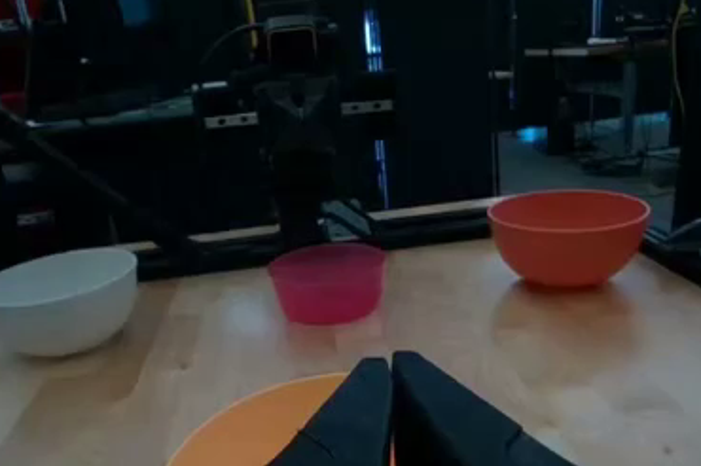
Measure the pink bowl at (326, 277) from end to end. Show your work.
True size ≈ 10.2 cm
Opposite edges: (275, 289), (382, 279)
Apparent size = √((382 - 275)² + (289 - 279)²) = 107 px
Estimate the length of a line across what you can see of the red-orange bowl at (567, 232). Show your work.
True size ≈ 12.8 cm
Opposite edges: (495, 238), (641, 238)
Apparent size = 641 - 495 = 146 px
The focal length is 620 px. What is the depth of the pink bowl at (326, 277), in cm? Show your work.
Distance = focal length × true size / apparent size = 620 × 10.2 / 107 = 59.1 cm
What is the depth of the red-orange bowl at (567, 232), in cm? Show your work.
Distance = focal length × true size / apparent size = 620 × 12.8 / 146 = 54.4 cm
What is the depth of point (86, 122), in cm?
112.0
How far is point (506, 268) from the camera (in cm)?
67.2
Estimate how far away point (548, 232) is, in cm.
55.6
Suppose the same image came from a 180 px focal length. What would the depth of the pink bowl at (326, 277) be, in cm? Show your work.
Distance = focal length × true size / apparent size = 180 × 10.2 / 107 = 17.2 cm
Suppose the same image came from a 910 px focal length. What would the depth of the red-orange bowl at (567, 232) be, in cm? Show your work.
Distance = focal length × true size / apparent size = 910 × 12.8 / 146 = 79.8 cm
